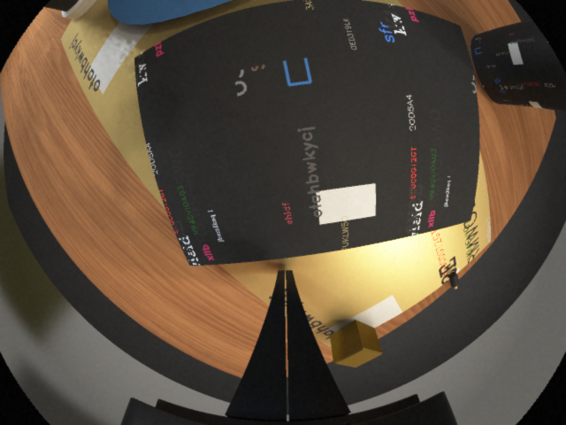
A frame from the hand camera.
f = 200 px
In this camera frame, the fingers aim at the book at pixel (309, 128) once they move up.
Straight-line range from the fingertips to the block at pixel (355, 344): 10.5 centimeters.
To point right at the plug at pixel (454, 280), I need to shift 17.9 centimeters right and 2.3 centimeters down.
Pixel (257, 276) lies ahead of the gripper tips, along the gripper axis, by 0.7 centimeters.
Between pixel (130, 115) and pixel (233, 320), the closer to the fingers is pixel (233, 320).
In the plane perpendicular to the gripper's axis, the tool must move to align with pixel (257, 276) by 2.2 centimeters left and 0.8 centimeters down.
